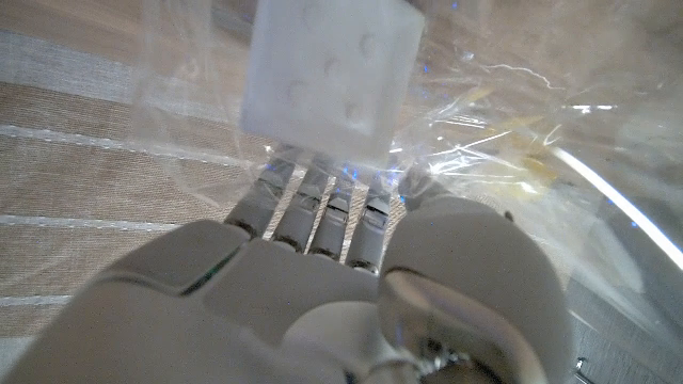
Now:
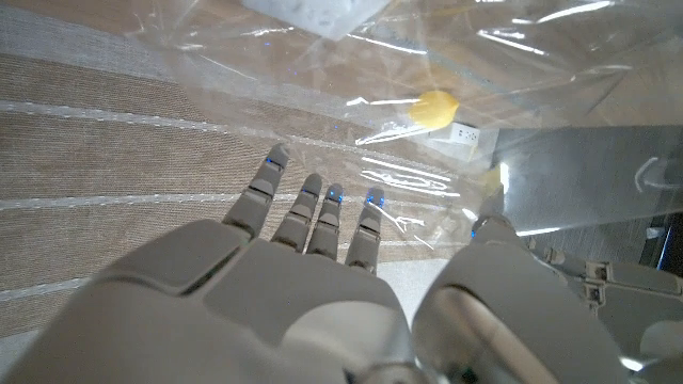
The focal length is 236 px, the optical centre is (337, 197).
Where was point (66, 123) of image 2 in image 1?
[149, 160]
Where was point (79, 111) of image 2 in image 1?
[160, 151]
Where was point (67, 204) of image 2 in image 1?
[138, 230]
